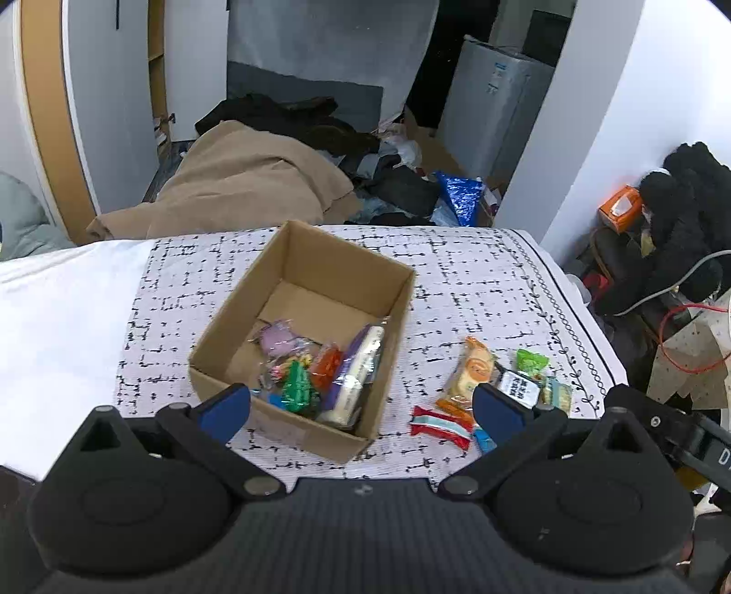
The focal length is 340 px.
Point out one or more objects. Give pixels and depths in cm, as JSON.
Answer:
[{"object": "patterned bedspread", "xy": [457, 283], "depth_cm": 47.3}]

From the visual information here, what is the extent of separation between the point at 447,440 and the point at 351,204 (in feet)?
2.502

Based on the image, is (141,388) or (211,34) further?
(211,34)

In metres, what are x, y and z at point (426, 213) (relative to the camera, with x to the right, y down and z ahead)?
(0.261, -0.354, 1.293)

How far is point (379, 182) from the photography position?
1366mm

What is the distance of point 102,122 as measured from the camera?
0.656 metres

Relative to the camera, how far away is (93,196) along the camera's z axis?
0.693 meters

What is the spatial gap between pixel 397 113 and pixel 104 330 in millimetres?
1876

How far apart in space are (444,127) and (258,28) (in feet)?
3.513

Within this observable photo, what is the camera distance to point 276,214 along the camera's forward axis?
61.3cm

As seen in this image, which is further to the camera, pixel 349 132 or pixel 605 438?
pixel 349 132

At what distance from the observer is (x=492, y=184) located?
128.5 centimetres

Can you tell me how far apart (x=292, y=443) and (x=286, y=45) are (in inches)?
70.86

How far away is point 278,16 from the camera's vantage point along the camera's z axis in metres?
1.181

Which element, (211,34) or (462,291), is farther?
(211,34)

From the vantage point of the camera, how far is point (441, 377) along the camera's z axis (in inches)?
14.67

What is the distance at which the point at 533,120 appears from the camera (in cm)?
110.0

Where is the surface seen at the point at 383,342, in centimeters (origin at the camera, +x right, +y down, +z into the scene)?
(2.3, 4.0, 33.8)
